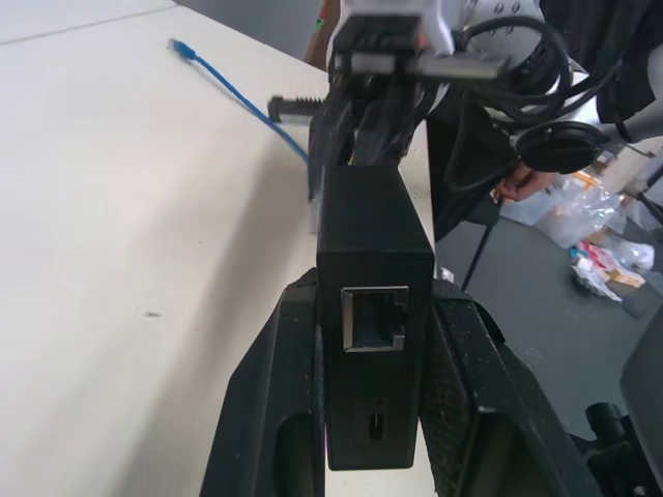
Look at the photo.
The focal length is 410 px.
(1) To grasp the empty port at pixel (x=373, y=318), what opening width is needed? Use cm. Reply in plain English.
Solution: Best guess: 1.1cm.
